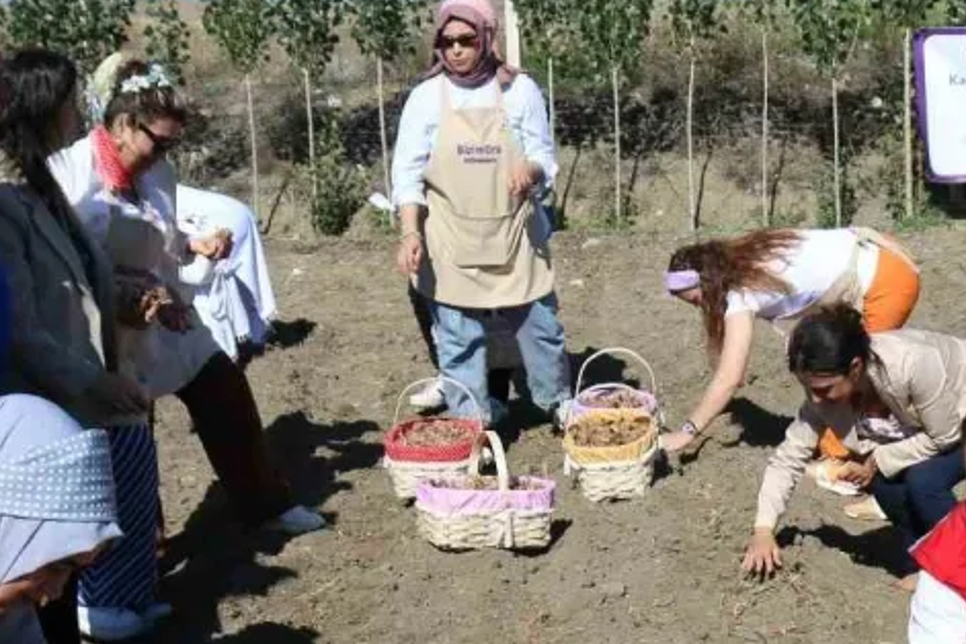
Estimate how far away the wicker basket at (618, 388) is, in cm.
687.9
